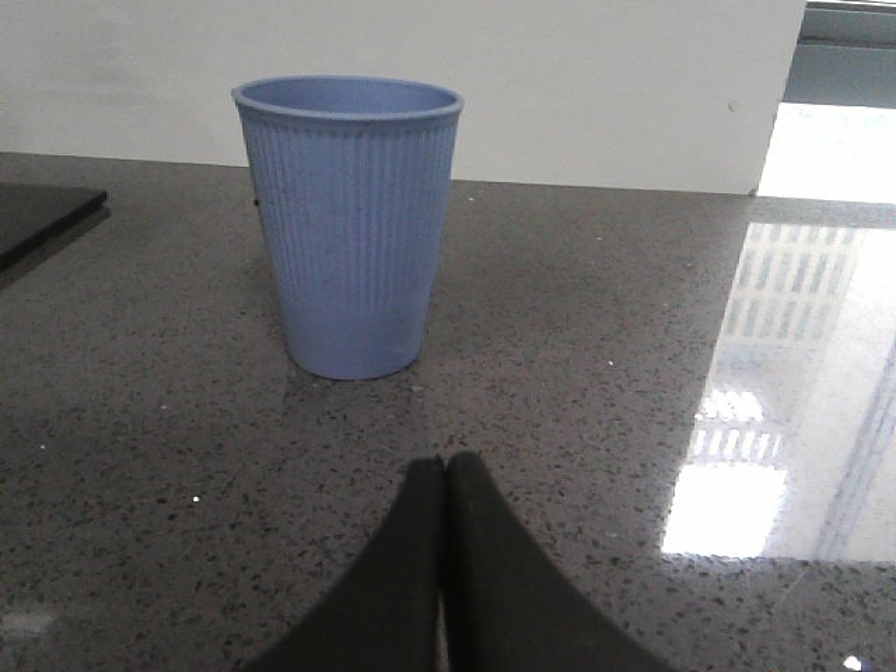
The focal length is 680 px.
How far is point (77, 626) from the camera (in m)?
0.172
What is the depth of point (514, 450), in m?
0.244
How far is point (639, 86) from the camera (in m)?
0.522
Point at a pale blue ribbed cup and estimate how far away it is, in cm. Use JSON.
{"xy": [350, 153], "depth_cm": 22.0}
